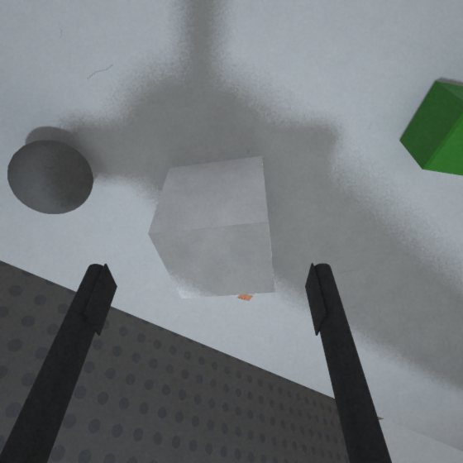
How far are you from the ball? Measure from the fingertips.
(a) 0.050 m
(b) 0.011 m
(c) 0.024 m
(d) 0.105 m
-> (d)
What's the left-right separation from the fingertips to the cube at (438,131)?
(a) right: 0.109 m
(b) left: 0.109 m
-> (a)
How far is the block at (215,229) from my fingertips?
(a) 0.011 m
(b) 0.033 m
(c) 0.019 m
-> (b)
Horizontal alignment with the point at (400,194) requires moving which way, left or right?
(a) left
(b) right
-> (b)
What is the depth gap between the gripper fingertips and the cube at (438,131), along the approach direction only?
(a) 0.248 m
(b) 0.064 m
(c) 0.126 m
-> (b)
